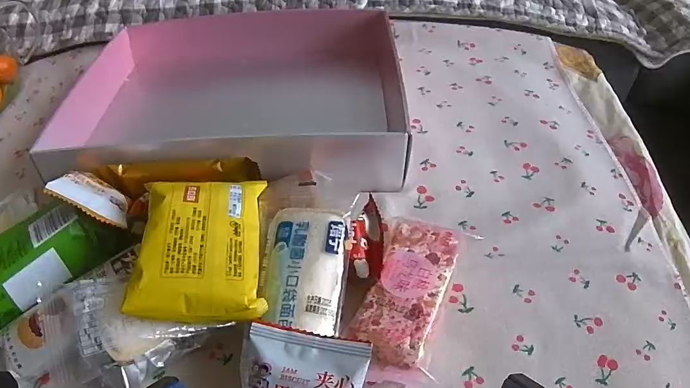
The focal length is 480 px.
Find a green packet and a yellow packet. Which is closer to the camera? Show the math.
Green packet: pixel (60, 241), depth ≈ 23.0 cm
Yellow packet: pixel (195, 270), depth ≈ 19.7 cm
Depths: 19.7 < 23.0
Closer: yellow packet
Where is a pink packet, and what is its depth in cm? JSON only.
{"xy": [395, 317], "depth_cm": 21.8}
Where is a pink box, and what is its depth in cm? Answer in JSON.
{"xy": [292, 91], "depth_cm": 37.7}
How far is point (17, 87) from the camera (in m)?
0.41
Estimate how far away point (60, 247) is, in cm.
23.1
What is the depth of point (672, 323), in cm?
23.6
